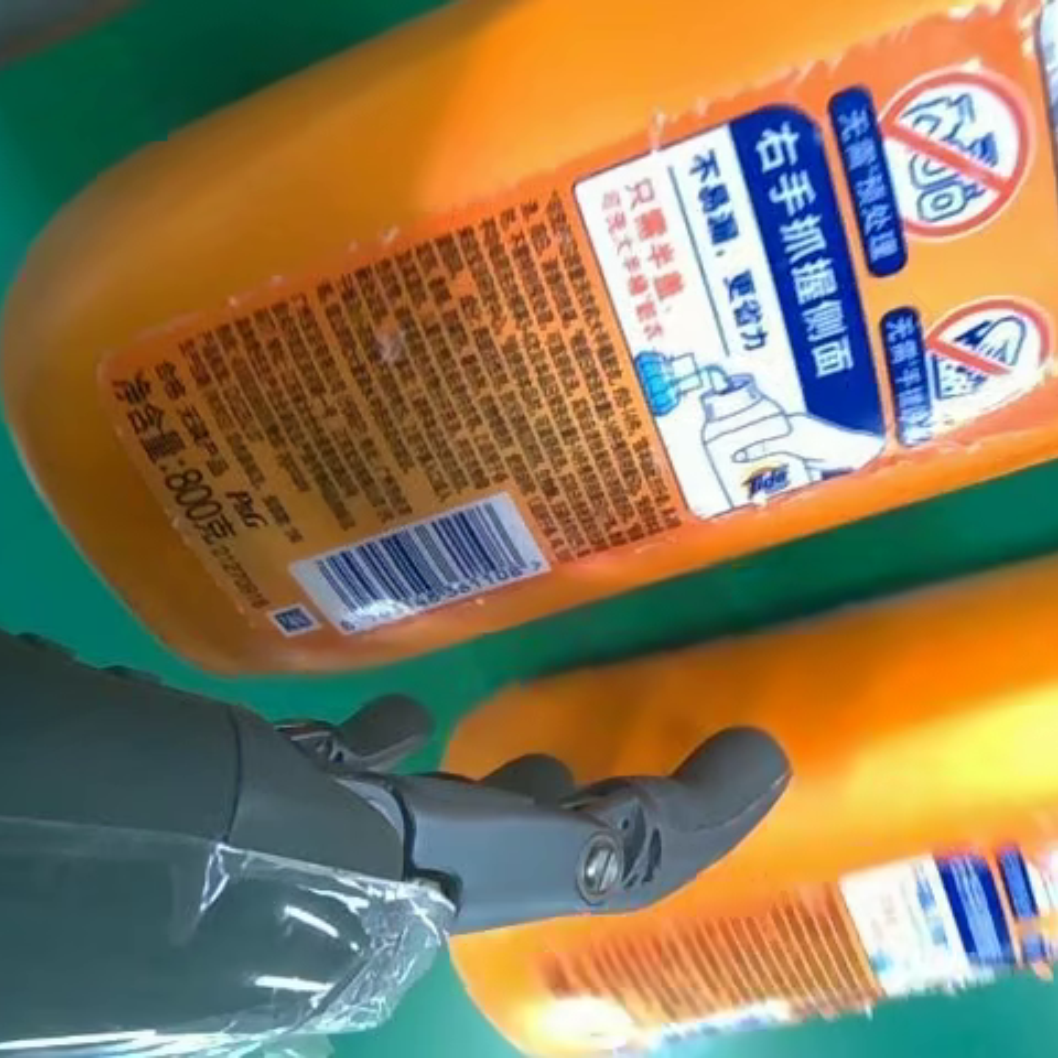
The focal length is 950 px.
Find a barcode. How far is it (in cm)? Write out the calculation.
Position in the image: (463, 552)
Endpoints: (313, 602), (527, 531)
Size in pixels = sqrt((527 - 313)^2 + (602 - 531)^2) = 225 px
True size ≈ 3.2 cm
Depth = focal length * true size / size in pixels = 950 * 3.2 / 225 = 13.5 cm
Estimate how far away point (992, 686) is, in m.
0.165
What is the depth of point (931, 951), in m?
0.172
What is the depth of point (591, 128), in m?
0.101
